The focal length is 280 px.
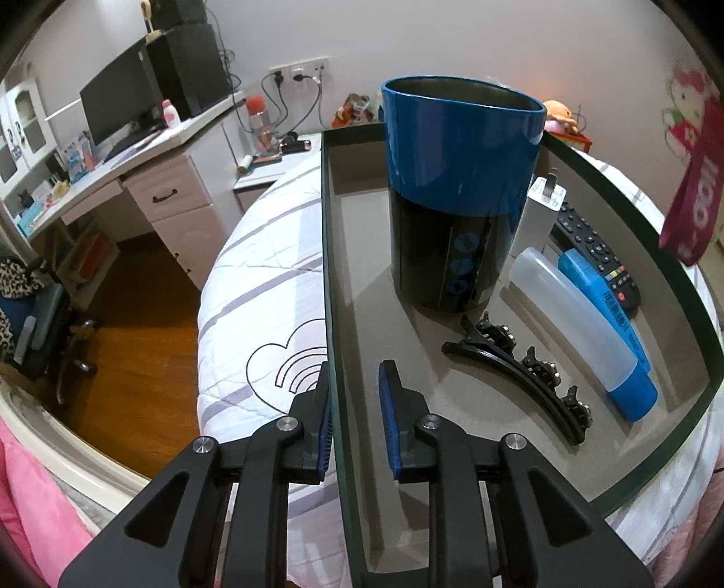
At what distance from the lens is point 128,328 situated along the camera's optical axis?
1099mm

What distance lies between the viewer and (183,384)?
89.0 cm

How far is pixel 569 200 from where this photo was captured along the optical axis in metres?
0.18

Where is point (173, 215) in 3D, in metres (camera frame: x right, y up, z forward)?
(-0.609, 0.276, 0.762)

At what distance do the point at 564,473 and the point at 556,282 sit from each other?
99mm

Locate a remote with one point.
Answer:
(597, 251)

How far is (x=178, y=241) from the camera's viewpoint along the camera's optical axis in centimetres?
85.8

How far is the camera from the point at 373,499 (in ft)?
0.32

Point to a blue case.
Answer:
(602,299)

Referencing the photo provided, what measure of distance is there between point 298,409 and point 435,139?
0.316ft

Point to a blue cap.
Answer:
[634,395]

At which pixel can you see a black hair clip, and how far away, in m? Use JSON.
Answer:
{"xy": [521, 367], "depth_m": 0.114}

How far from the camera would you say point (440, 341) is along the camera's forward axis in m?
0.14

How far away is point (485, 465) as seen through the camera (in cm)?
6.1

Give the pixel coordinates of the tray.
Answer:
[328, 290]

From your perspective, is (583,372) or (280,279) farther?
(280,279)

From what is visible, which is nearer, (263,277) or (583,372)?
(583,372)

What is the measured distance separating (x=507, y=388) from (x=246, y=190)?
0.98 meters

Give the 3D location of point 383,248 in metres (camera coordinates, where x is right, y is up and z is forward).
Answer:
(0.018, 0.032, 0.180)

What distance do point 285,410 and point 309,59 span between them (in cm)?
119.8

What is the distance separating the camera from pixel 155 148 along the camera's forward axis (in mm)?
559

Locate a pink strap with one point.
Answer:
(697,199)

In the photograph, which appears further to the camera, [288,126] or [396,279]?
[288,126]
